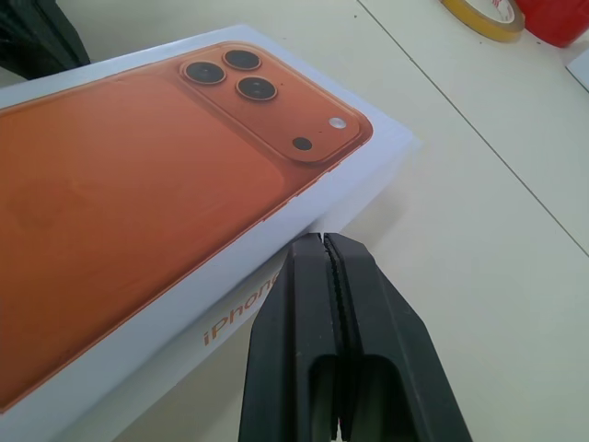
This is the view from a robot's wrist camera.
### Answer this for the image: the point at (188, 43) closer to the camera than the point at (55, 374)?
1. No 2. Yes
1

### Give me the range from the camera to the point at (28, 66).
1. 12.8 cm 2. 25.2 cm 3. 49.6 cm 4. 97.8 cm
1

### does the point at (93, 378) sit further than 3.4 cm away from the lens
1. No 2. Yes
2

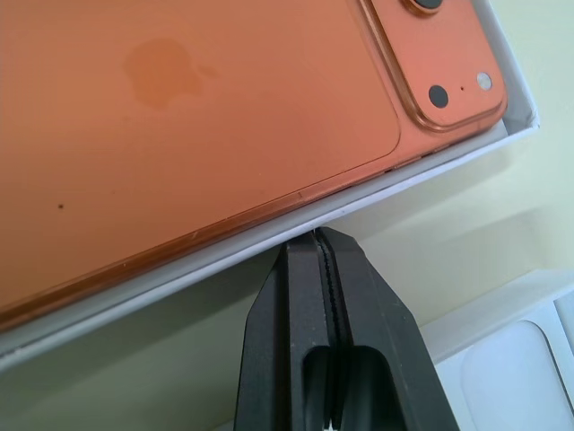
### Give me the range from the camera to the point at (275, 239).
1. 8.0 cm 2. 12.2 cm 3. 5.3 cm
1

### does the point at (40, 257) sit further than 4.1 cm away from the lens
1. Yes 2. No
1

